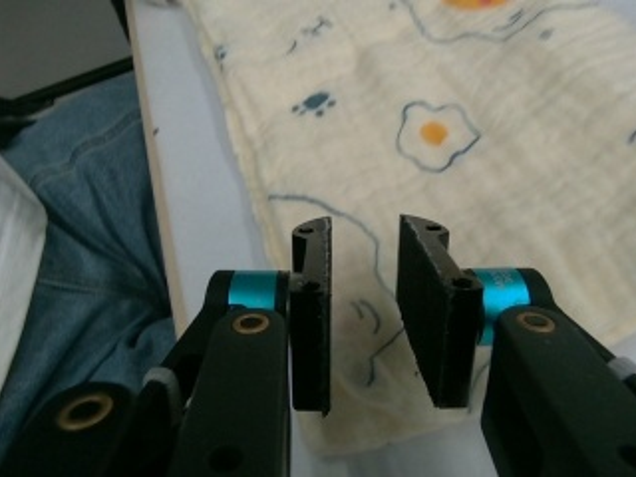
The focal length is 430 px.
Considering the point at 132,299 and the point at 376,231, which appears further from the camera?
the point at 132,299

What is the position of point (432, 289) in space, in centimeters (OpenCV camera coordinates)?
(2.1, 0.9, 7.8)

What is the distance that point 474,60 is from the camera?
0.167 metres

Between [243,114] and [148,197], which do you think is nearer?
[243,114]

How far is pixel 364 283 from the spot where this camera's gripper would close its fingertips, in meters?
0.017

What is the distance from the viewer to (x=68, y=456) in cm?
4.7

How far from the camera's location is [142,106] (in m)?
0.206

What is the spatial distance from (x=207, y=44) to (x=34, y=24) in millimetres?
1809

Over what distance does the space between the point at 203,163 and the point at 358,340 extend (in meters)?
0.097

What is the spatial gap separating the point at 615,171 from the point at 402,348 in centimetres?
8.6

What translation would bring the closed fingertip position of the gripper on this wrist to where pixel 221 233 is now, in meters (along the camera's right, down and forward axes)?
(-0.043, -0.010, 0.040)

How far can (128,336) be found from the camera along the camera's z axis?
0.857 ft

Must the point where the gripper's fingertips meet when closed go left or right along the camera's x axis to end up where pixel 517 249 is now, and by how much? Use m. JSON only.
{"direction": "right", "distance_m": 0.048}

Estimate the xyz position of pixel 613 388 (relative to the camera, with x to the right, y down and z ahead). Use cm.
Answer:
(3.6, 1.8, 5.2)

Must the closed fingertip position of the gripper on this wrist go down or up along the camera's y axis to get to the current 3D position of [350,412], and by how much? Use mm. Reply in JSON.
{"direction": "down", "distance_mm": 36}

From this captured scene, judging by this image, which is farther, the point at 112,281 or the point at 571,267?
the point at 112,281

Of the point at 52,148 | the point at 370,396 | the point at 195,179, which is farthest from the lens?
the point at 52,148

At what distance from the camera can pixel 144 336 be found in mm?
259

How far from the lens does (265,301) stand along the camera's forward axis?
8.0 cm

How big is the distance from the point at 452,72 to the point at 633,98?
61mm

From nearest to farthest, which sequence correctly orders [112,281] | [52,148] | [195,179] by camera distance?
[195,179]
[112,281]
[52,148]

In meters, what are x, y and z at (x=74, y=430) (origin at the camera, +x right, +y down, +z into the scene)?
(-0.029, 0.023, 0.051)

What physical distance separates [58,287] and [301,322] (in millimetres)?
248

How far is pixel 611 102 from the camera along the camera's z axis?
0.143 m

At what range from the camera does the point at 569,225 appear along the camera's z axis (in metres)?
0.125

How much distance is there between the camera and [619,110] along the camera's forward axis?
14.1 cm

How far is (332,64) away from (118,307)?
203 mm
